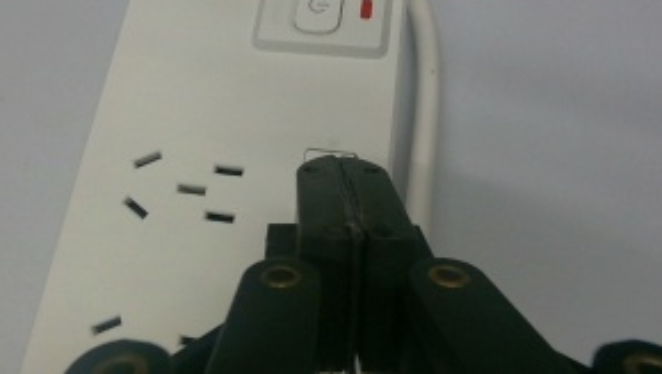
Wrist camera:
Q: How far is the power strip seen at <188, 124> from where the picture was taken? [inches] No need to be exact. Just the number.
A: 5
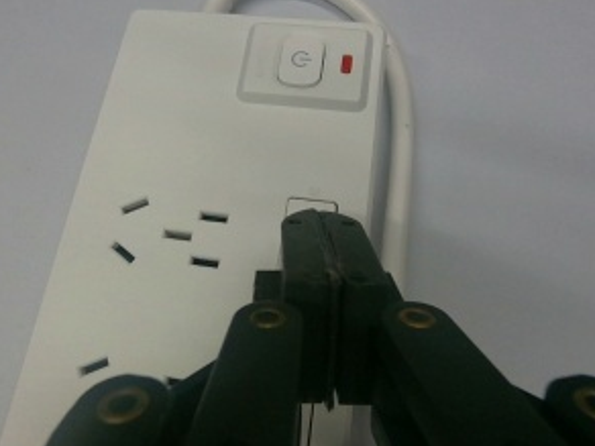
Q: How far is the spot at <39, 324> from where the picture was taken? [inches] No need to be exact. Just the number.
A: 4
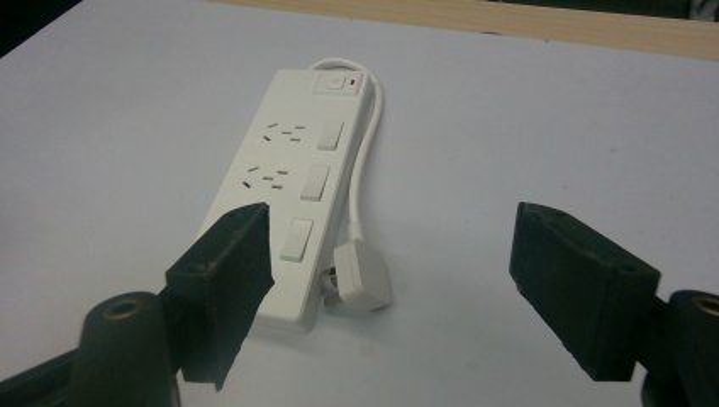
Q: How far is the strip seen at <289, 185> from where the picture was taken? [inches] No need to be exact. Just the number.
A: 10
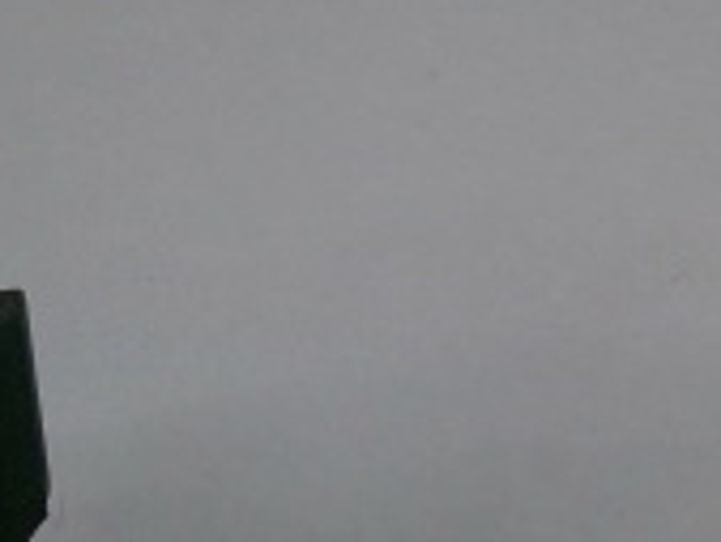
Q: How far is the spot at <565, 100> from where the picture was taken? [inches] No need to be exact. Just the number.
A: 9
